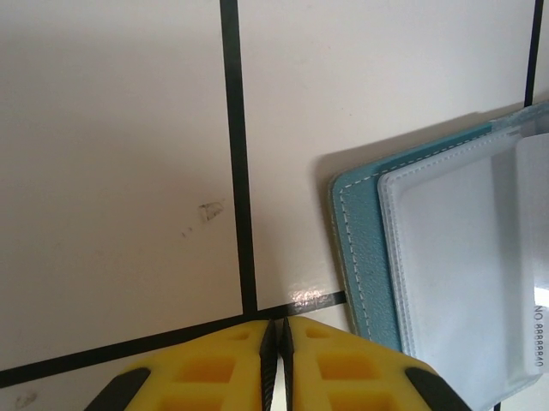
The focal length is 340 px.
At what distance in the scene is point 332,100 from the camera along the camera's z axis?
86mm

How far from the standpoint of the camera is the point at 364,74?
0.088m

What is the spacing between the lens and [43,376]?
7.3 cm

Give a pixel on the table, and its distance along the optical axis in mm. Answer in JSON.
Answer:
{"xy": [121, 154], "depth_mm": 71}

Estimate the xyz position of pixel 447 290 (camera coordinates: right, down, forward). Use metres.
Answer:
(0.055, 0.026, 0.106)

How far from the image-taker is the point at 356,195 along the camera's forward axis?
0.089 metres

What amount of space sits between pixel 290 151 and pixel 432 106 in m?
0.046

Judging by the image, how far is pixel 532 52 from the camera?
108mm

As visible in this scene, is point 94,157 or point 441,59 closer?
point 94,157

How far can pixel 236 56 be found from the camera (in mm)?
75

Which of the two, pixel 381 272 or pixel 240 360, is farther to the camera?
pixel 381 272

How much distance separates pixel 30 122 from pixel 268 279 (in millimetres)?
62

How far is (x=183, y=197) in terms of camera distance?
0.077 m

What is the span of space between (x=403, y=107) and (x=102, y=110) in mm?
76

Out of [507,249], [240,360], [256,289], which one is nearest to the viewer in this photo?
[240,360]

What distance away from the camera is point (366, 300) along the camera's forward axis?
0.312 feet

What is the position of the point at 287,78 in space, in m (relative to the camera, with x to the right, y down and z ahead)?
(0.004, -0.031, 0.080)

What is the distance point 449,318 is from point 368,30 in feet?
0.296
